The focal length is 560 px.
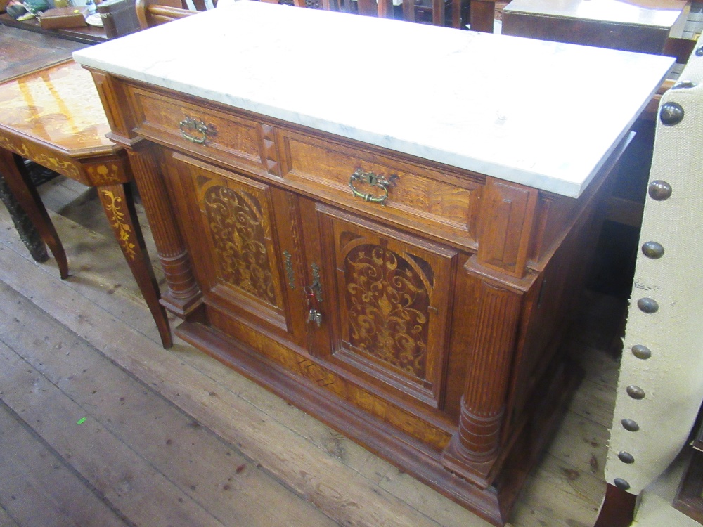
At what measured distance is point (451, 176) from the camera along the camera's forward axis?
83cm

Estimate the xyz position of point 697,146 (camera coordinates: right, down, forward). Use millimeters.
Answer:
(372, -126, 606)

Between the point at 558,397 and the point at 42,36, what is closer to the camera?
the point at 558,397

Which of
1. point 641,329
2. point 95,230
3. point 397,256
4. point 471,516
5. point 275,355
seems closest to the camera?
point 641,329

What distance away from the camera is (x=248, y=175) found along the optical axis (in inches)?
45.3

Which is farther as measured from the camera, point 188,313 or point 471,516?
point 188,313

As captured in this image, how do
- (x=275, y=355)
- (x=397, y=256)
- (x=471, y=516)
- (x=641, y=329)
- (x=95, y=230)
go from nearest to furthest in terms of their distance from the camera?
(x=641, y=329) → (x=397, y=256) → (x=471, y=516) → (x=275, y=355) → (x=95, y=230)

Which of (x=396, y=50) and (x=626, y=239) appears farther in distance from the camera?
(x=626, y=239)

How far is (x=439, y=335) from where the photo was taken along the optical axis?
3.47ft

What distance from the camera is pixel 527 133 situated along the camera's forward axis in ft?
2.63

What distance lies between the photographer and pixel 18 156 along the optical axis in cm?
183

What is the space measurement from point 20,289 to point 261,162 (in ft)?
4.41

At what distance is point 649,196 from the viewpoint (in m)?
0.67

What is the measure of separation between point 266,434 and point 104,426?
44cm

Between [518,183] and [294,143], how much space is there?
16.4 inches

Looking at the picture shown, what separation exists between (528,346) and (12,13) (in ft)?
9.05

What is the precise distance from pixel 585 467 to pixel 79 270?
5.73ft

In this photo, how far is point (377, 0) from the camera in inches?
65.4

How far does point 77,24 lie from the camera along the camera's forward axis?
2406mm

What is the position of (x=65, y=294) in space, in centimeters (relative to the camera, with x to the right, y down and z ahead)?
(-98, 10, 192)

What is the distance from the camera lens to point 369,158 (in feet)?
2.98

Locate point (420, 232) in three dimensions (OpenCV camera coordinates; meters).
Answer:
(0.11, -0.05, 0.92)

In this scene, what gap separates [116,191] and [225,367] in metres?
0.58
